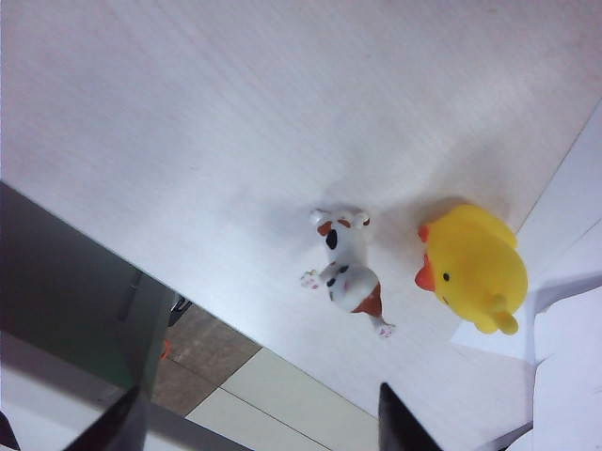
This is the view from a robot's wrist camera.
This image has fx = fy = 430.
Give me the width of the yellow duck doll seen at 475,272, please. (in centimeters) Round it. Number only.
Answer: 5
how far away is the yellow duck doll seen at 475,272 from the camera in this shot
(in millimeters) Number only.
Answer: 163
